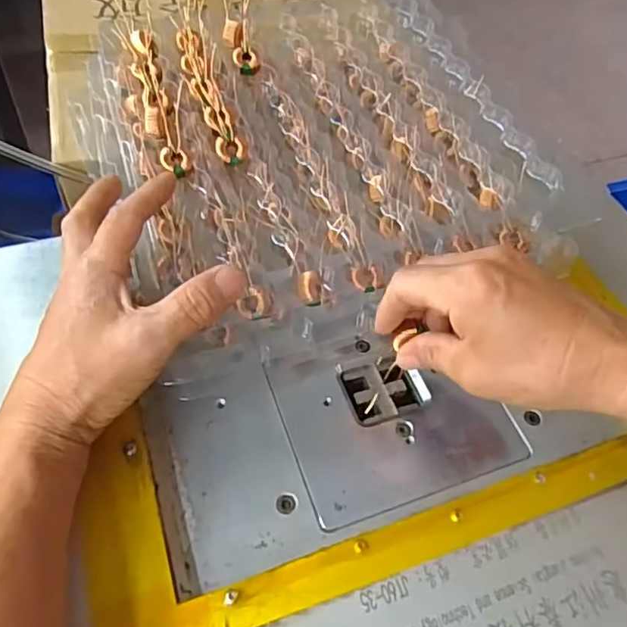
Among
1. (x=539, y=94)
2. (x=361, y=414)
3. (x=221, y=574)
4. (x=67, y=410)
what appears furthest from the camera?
(x=539, y=94)

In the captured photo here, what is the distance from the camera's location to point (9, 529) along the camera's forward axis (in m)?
0.243

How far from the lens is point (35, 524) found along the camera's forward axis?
25.0 cm

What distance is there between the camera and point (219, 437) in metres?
0.348

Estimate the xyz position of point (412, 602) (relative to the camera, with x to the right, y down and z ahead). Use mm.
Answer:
(49, 142, 289)

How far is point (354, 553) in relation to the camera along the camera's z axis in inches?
11.88

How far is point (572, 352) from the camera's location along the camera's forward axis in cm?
26.7

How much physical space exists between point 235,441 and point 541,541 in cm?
17.7

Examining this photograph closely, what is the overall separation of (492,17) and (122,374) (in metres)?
2.601

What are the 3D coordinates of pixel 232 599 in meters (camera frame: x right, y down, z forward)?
(-0.039, 0.137, 0.283)

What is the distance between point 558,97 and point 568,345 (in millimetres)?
1990

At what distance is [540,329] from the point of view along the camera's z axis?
10.67 inches

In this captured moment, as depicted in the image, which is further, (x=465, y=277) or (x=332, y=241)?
(x=332, y=241)

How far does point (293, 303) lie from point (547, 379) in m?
0.160

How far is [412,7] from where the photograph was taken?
49.3 cm

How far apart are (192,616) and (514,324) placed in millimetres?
206

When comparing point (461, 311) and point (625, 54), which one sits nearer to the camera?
point (461, 311)

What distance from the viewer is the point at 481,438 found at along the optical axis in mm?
365

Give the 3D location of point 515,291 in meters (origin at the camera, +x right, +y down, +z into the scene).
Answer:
(0.097, -0.010, 0.275)

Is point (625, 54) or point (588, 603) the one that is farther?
point (625, 54)

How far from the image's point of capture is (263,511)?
0.325 metres

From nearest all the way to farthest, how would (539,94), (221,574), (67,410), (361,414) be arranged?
(67,410)
(221,574)
(361,414)
(539,94)

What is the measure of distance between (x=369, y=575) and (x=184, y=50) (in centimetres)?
38.3
